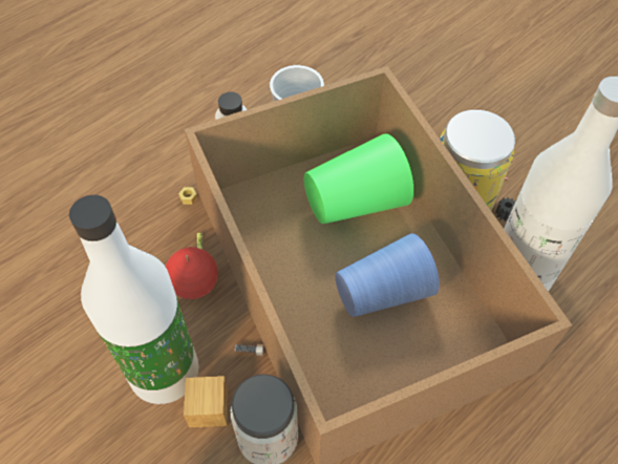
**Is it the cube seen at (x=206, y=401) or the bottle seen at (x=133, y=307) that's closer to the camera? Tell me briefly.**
The bottle is the nearer one.

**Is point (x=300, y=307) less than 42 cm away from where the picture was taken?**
no

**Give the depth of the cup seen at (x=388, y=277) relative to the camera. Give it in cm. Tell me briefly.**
Close to 72.2 cm.

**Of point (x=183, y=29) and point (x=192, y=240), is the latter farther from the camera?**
no

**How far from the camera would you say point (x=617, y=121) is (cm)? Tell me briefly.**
Somewhere near 56.5 cm.

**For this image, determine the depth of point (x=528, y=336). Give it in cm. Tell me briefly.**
Roughly 62.9 cm.

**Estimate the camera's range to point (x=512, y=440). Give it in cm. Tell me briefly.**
69.5 cm or so.

